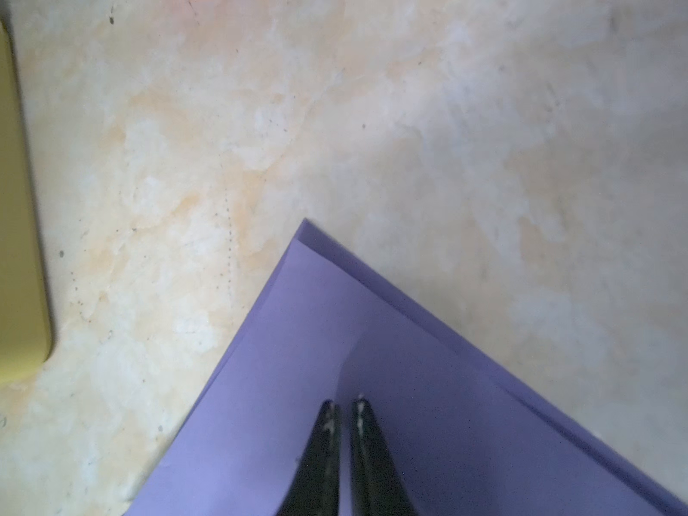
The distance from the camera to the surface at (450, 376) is 9 centimeters.
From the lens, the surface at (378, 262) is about 10 centimeters away.
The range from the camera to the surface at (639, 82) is 9 centimeters.
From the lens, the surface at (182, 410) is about 12 centimeters away.
